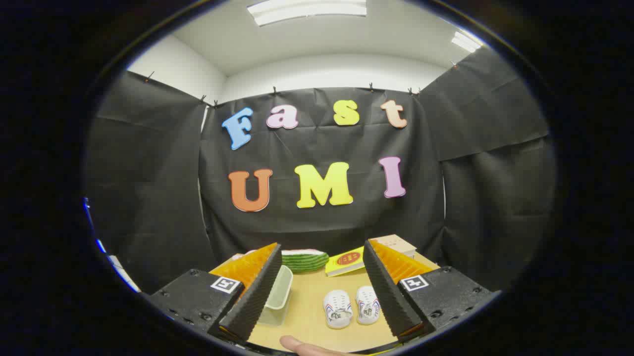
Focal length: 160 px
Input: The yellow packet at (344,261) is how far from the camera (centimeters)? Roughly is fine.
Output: It's 70 cm away.
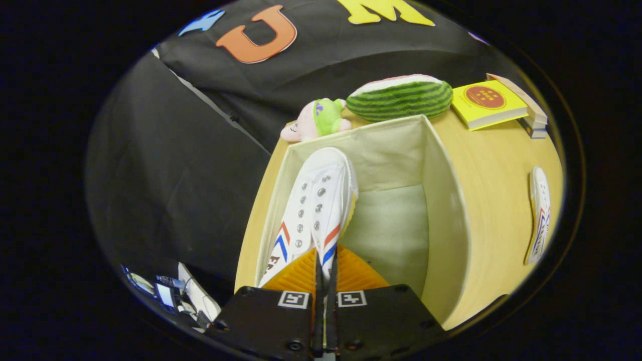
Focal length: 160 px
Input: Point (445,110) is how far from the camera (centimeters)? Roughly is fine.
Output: It's 29 cm away.
